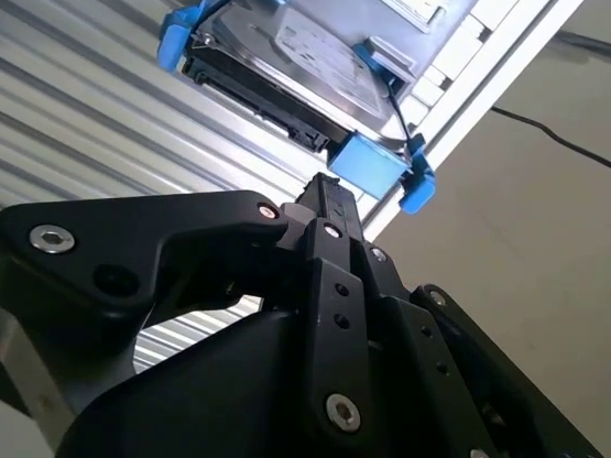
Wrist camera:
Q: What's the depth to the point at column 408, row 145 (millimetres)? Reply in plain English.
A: In camera coordinates, the point at column 408, row 145 has a depth of 187 mm.
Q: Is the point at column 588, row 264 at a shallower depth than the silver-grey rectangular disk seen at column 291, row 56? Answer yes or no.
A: No
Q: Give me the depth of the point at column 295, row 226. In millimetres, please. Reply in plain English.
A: The camera is separated from the point at column 295, row 226 by 125 mm.
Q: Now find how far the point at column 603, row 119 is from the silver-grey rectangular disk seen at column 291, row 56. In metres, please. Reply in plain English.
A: Taking depth into account, the silver-grey rectangular disk seen at column 291, row 56 and the point at column 603, row 119 are 1.303 m apart.
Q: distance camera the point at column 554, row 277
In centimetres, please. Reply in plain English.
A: Looking through the camera, the point at column 554, row 277 is about 149.8 cm away.
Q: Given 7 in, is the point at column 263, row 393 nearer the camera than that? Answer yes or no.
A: Yes
